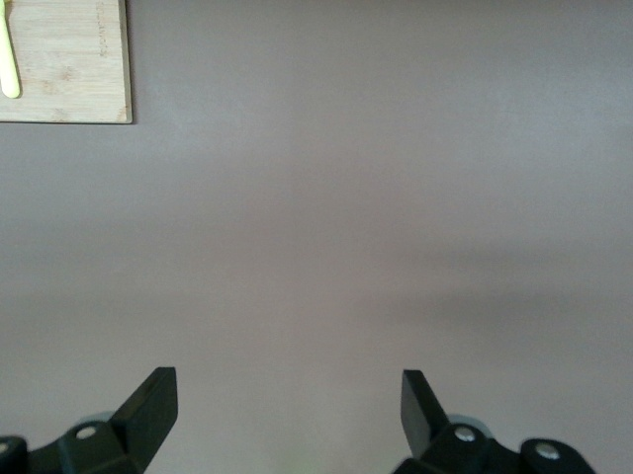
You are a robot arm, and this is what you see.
Compute the depth of point 397,317 in camera coordinates. In m, please. Return JSON. Answer: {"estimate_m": 0.603}
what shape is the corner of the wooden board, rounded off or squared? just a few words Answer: squared, roughly a right angle
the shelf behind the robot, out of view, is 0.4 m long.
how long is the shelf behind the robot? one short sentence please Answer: the shelf is 0.4 m long.
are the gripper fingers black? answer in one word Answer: yes
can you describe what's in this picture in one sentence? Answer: two black gripper fingers reach in from the bottom over a mostly empty pale grey surface, with part of a light wooden board and a yellow-green handle-like object at the top left.
